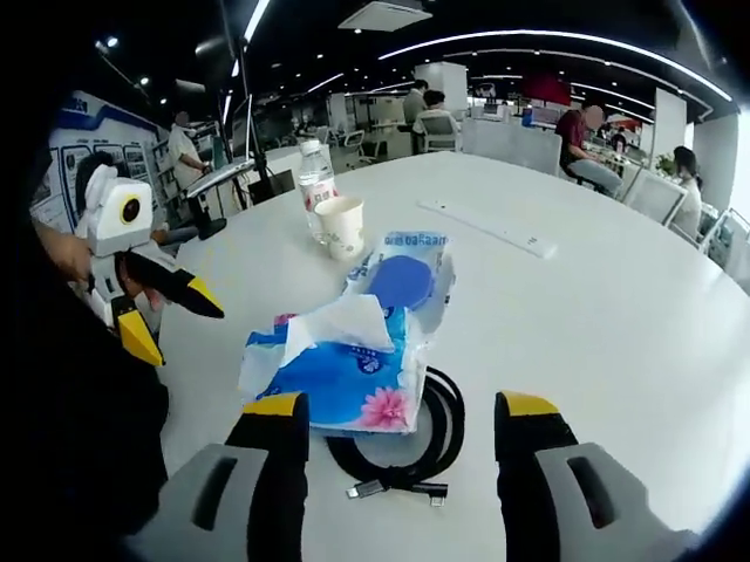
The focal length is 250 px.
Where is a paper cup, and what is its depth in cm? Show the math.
Position in the image: (345, 231)
Endpoints: (323, 229), (363, 228)
Apparent size = sqrt((363 - 323)^2 + (229 - 228)^2) = 40 px
Physical size: about 5.6 cm
Distance from the camera = focal length * physical size / apparent size = 250 * 5.6 / 40 = 35.0 cm
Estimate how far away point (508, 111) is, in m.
2.556
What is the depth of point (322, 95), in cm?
412.0
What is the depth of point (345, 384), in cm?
16.4
